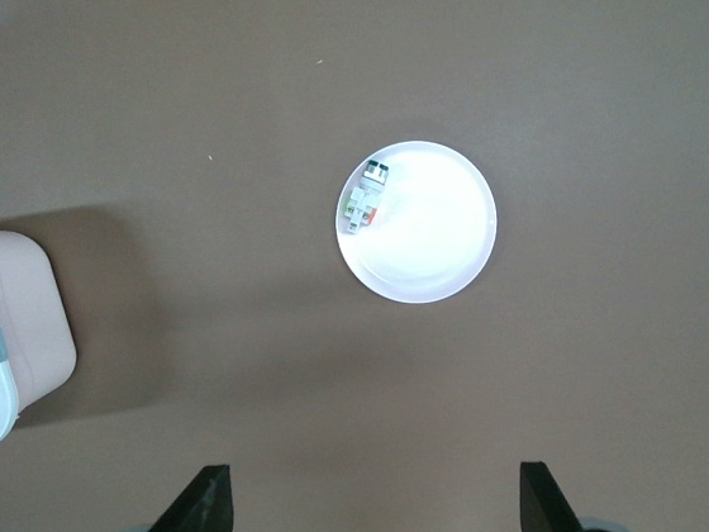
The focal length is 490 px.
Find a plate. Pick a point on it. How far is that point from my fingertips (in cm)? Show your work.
Where the fingertips would meet: pixel (375, 473), depth ≈ 16.4 cm
Plate: pixel (426, 245), depth ≈ 58.0 cm
Ahead = object depth - fingertip depth = 58.0 - 16.4 = 41.6 cm
Right of the fingertips ≈ 3.2 cm
Down from the fingertips ≈ -11.8 cm
Distance = sqrt(ahead^2 + right^2 + down^2) = sqrt(41.6^2 + 3.2^2 + (-11.8)^2) = 43.4 cm
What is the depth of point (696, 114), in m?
0.554
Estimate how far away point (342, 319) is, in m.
0.599
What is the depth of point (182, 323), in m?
0.602
